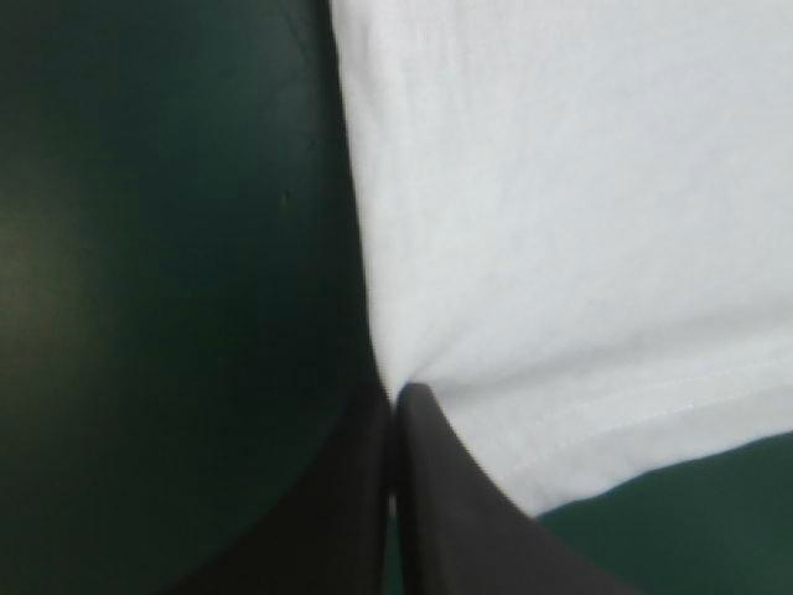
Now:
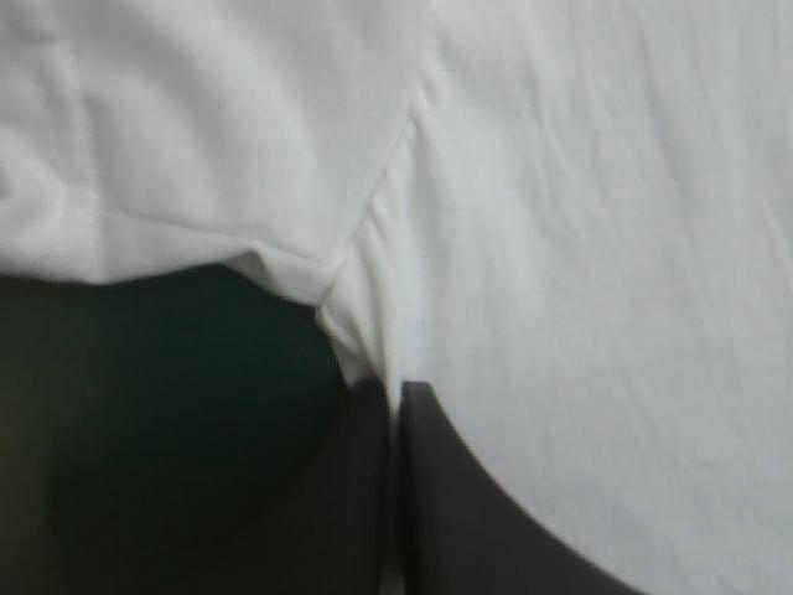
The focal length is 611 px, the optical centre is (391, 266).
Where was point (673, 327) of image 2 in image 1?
out of view
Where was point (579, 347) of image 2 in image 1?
out of view
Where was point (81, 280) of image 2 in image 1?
out of view
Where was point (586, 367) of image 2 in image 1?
out of view
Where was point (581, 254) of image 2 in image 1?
out of view
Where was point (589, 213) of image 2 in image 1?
out of view
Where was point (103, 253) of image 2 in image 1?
out of view
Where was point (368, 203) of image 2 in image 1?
out of view
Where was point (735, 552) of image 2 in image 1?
out of view
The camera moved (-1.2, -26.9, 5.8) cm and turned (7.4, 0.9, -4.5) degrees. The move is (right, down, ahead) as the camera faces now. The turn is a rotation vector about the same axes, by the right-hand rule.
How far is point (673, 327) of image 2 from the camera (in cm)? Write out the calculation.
In image 1: out of view, so can't triangulate
Depth by eye ≈ 13.2 cm
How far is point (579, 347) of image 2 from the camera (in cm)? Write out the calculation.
In image 1: out of view, so can't triangulate
Depth by eye ≈ 12.8 cm
